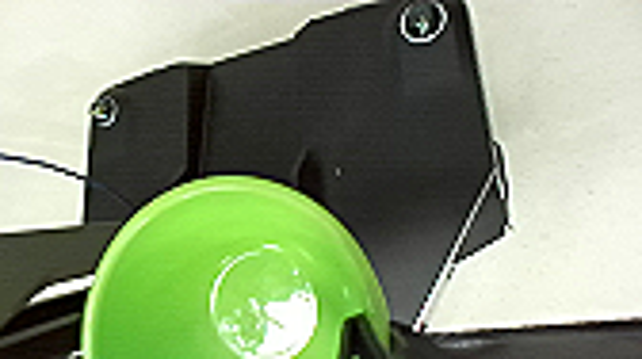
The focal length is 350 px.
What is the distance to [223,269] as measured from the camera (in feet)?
0.571

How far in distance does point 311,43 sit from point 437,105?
0.633 feet

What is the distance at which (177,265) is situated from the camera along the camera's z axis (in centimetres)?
16.1

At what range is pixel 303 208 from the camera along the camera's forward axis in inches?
5.27

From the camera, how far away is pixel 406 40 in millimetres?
428

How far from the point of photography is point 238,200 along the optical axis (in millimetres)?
144

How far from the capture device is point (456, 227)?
0.378 m

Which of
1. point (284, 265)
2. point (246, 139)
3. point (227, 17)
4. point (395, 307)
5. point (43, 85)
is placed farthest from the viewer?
point (43, 85)

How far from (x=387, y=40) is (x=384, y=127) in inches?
4.53

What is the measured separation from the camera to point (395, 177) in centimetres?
41.1

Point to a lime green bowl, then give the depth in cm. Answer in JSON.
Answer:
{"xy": [238, 276], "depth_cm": 17.5}

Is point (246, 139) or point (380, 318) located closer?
point (380, 318)

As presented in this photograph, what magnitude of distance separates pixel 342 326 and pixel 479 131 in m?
0.322

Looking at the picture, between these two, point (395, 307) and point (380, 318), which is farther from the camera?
point (395, 307)

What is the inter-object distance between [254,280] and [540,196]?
1.681 ft

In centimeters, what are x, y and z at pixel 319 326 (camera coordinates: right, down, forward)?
(-0.1, 7.0, 16.4)

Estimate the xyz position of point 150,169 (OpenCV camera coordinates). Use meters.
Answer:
(-0.272, -0.015, 0.556)

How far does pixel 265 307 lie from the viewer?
0.563ft
